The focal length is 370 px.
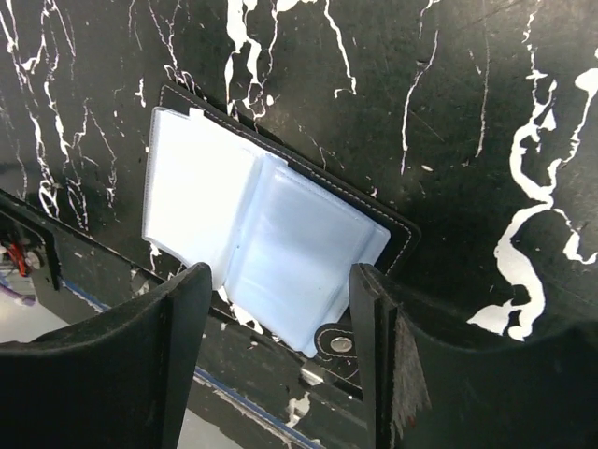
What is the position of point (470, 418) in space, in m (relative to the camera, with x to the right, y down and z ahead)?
(0.027, 0.030, 0.057)

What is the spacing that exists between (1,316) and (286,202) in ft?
1.793

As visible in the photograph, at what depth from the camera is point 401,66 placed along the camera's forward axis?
141mm

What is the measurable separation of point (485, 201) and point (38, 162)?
1.106 ft

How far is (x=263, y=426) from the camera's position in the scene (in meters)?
0.272

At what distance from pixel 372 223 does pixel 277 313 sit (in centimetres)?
8.2

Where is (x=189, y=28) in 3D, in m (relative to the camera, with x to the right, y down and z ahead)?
(-0.056, -0.100, 0.184)

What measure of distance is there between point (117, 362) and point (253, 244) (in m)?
0.136

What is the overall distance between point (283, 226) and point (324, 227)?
2.3 cm

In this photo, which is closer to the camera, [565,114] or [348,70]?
[565,114]

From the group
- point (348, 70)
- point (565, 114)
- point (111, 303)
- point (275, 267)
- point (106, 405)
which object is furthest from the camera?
point (111, 303)

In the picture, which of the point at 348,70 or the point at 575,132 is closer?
the point at 575,132

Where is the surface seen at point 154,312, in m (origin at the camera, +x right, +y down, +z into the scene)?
(-0.036, 0.021, 0.090)

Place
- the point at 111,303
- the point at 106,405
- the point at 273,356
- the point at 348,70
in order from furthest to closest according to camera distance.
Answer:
the point at 111,303 → the point at 273,356 → the point at 348,70 → the point at 106,405

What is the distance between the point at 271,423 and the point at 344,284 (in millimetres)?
151

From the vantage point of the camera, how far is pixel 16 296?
45.0cm

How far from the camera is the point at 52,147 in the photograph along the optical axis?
28.6 centimetres

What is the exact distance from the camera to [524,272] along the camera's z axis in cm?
14.5

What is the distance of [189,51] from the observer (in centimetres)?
18.8

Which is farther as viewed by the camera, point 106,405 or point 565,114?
point 565,114

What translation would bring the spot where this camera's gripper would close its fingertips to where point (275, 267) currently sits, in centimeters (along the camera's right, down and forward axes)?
(-0.5, 0.5, 4.9)

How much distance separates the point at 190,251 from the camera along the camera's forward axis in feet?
0.757

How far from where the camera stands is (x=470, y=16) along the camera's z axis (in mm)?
125

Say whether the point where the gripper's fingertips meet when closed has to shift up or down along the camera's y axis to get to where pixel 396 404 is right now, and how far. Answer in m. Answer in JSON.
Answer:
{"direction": "down", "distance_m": 0.024}

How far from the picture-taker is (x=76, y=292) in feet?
1.163

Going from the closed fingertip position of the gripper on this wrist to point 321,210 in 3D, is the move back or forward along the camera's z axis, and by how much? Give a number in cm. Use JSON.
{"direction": "forward", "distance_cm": 2.1}

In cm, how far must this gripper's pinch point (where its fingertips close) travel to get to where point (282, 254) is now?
4.3
